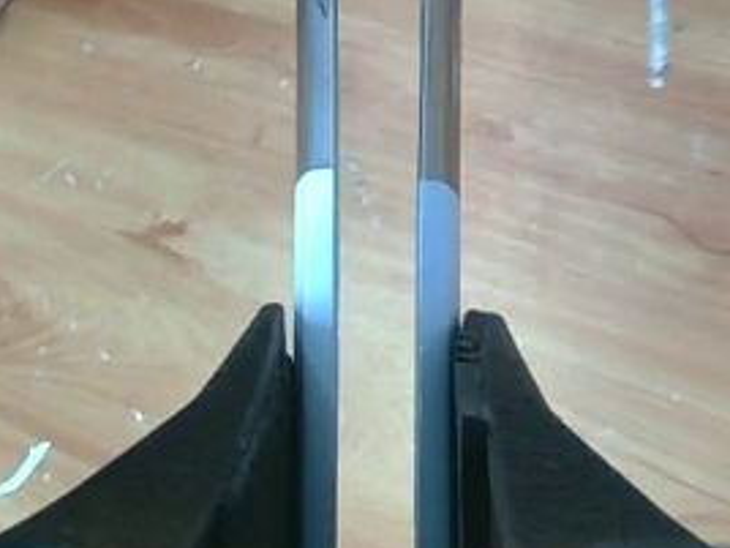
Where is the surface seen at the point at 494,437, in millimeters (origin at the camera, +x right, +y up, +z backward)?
(11, -14, -100)

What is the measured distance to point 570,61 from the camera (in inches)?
11.10

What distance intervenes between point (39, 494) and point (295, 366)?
29.1cm

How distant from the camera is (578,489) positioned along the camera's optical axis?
0.294 feet

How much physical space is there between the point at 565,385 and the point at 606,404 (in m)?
0.011

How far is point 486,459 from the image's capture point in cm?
9.6

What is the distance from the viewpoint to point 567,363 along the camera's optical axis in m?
0.296

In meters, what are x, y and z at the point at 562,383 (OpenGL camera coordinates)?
(0.050, -0.027, -0.298)

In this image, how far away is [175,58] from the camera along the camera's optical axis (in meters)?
0.337

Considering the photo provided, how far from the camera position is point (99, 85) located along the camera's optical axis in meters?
0.352

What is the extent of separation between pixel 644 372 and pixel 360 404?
0.081 metres

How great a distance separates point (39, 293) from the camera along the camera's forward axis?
14.84 inches

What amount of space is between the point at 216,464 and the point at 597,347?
0.209 m

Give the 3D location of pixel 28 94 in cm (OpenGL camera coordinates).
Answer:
(-10.3, 5.6, -36.5)

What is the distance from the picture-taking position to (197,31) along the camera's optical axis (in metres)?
0.332

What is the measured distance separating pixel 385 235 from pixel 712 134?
91 mm

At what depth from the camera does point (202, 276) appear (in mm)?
345
